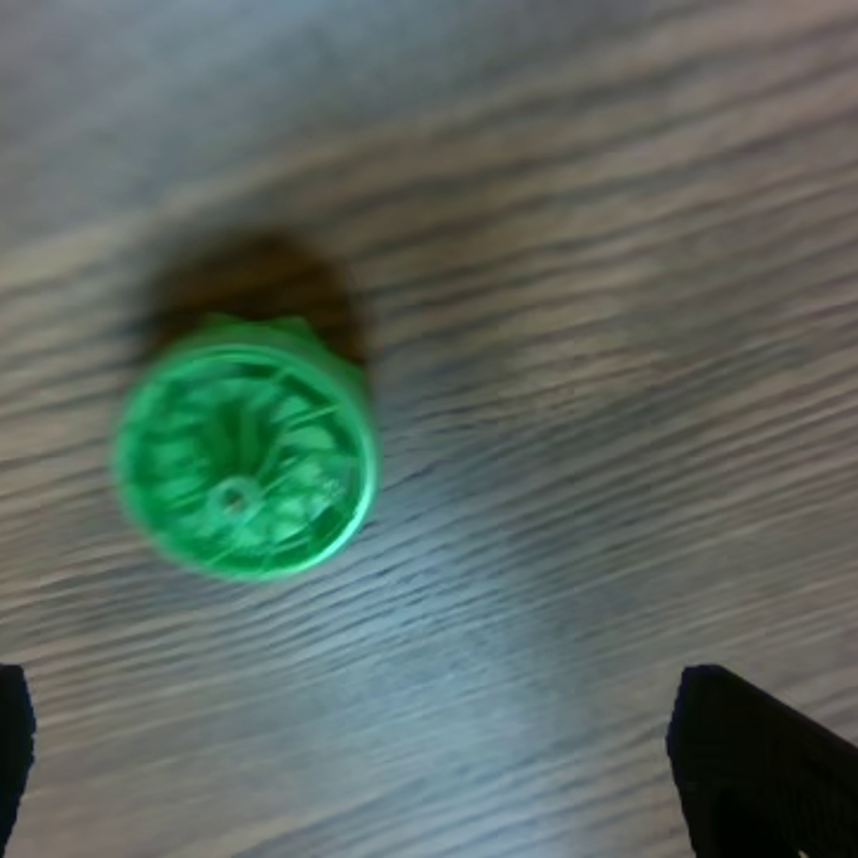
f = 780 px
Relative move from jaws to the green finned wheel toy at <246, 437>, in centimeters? left by 1.8, up by 0.9, forward by 5.9
